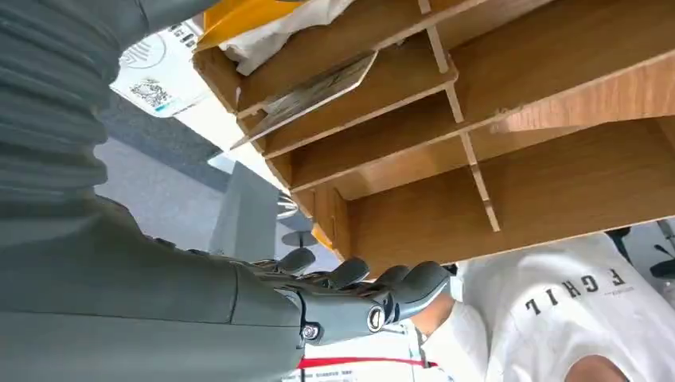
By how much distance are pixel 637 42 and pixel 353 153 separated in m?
0.128

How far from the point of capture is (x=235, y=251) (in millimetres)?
1267

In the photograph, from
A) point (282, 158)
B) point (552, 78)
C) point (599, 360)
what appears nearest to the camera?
point (552, 78)

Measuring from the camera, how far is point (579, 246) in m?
0.722

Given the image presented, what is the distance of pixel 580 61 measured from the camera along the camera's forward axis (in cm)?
14.5

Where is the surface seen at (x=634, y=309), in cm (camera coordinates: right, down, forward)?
(55.0, 21.7, 63.2)

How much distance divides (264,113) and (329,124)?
0.133ft

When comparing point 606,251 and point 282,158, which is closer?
point 282,158

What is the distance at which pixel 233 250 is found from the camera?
126.5 centimetres

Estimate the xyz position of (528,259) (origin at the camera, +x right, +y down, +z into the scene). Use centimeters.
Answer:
(40.1, 13.9, 72.0)

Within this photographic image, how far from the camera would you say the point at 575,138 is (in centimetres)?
20.6

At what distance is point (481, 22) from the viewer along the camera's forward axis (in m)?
0.171

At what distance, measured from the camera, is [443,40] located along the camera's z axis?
178 mm

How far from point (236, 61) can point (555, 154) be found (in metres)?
0.192

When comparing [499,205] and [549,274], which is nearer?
[499,205]

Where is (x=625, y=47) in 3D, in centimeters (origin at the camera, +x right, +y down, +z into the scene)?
(11.7, -5.9, 13.9)

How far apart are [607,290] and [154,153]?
161.2cm

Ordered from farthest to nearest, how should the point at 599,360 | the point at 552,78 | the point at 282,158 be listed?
the point at 599,360 → the point at 282,158 → the point at 552,78

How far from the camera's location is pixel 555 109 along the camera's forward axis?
0.594ft

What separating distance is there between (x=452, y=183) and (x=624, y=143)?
0.096 metres

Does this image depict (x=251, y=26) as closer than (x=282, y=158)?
Yes

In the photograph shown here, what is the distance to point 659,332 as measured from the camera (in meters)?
0.614

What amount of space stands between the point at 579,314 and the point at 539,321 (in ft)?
0.227
